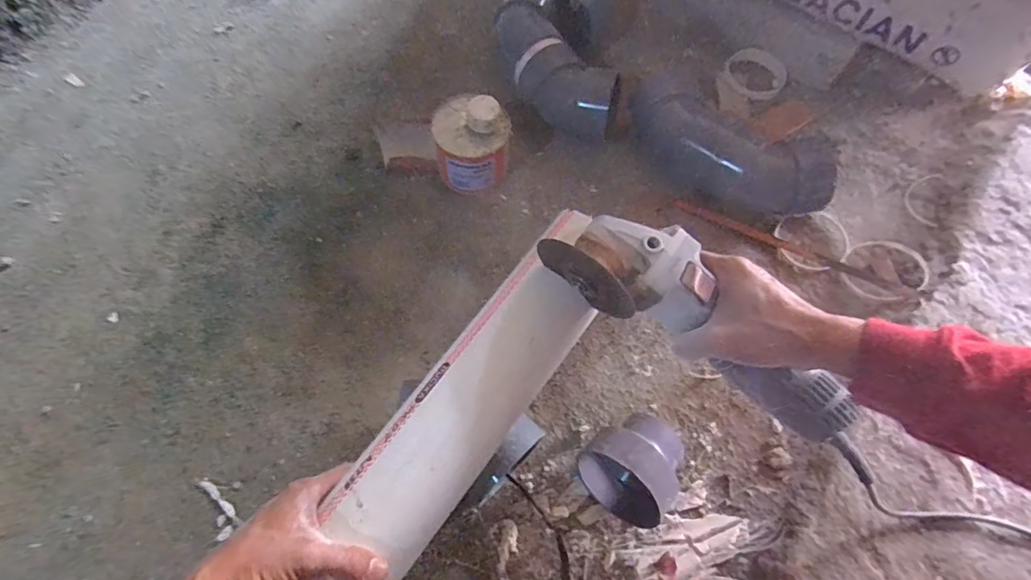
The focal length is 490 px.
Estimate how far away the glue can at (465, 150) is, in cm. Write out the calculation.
Opposite edges: (471, 93), (471, 194)
Real size: about 13.4 cm
Size in pixels = 194 - 93 = 101 px
Distance = focal length * real size / size in pixels = 490 * 13.4 / 101 = 65.0 cm
